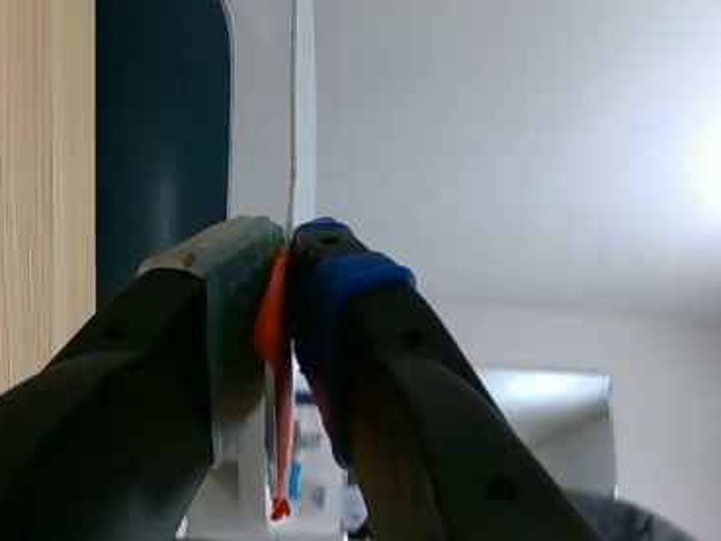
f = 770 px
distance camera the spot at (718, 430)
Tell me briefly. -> Estimated at 2.46 meters.
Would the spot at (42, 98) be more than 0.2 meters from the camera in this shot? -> Yes
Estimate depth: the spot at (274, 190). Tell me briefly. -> Close to 1.95 meters.
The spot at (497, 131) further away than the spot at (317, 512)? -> No
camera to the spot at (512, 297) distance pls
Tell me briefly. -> 2.51 meters.
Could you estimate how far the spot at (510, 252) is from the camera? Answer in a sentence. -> It's roughly 2.22 meters from the lens.
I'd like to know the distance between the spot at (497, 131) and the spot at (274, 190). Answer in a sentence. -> My estimate is 0.60 meters.
